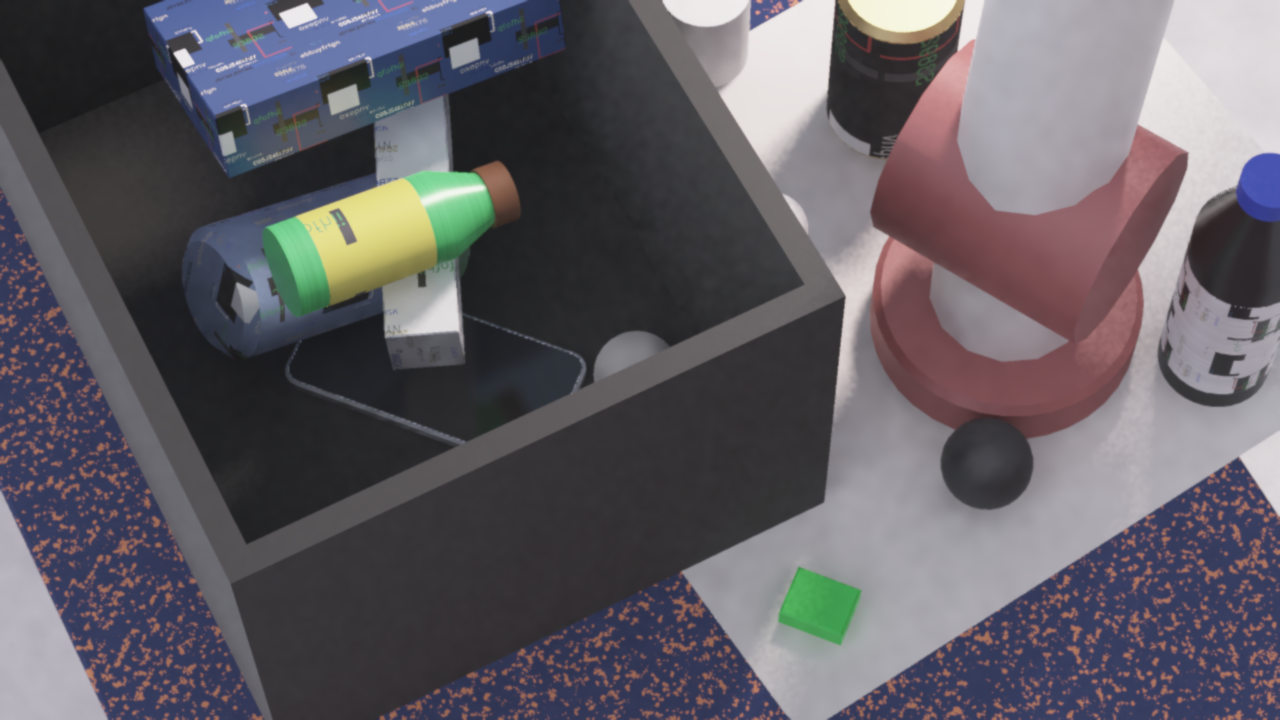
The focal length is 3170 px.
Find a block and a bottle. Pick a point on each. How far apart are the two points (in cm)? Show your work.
Block: at (819, 606), depth: about 156.7 cm
Bottle: at (385, 234), depth: about 150.0 cm
Offset in the image plane: about 27.6 cm
Depth offset = 156.7 - 150.0 = 6.7 cm
Straight-line distance = sqrt(offset in the image plane^2 + depth offset^2) = sqrt(27.6^2 + 6.7^2) = 28.4 cm
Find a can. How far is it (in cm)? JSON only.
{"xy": [885, 65], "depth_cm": 161.5}
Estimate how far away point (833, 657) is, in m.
1.570
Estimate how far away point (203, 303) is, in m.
1.582
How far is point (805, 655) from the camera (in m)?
1.570
